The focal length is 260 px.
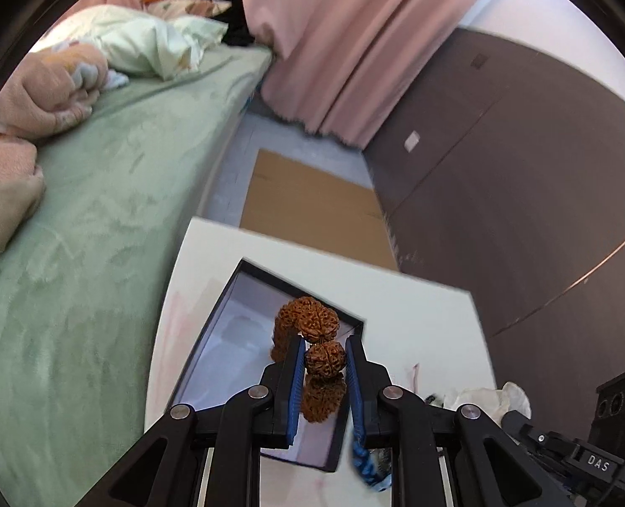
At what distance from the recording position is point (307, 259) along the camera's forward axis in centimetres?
28.0

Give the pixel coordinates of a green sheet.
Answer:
(91,216)

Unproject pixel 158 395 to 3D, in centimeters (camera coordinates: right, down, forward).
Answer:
(-11.1, 9.7, 13.8)

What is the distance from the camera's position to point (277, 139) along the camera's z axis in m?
1.317

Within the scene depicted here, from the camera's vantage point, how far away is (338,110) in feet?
4.400

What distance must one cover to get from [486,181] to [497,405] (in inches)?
33.56

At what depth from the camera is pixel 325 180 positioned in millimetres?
1256

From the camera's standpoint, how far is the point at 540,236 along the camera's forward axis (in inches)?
20.39

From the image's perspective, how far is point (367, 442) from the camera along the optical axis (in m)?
0.061

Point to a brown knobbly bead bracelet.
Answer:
[325, 358]

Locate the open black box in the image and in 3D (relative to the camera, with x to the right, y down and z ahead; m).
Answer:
(221, 329), at (-0.073, 0.059, 0.191)

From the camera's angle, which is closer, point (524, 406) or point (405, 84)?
point (524, 406)

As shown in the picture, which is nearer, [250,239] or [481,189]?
[250,239]

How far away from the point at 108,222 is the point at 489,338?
2.875 ft

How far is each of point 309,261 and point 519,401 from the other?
246 millimetres

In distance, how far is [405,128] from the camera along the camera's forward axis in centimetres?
124.7

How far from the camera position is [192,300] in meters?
0.195

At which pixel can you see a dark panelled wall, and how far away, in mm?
[531, 174], 561 mm

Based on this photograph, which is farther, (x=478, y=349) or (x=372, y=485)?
(x=478, y=349)

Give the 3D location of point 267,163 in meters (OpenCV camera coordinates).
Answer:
(-0.209, -0.418, 1.136)

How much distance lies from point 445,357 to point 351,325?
186 mm
